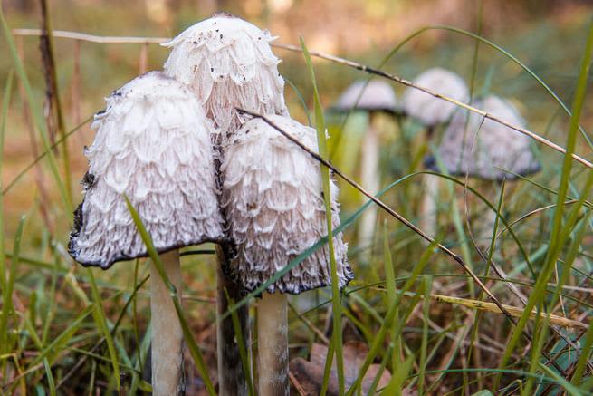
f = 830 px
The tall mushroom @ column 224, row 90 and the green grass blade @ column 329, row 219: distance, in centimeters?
7.6
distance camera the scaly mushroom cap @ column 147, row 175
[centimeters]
32.1
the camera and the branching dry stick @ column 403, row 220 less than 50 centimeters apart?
Yep
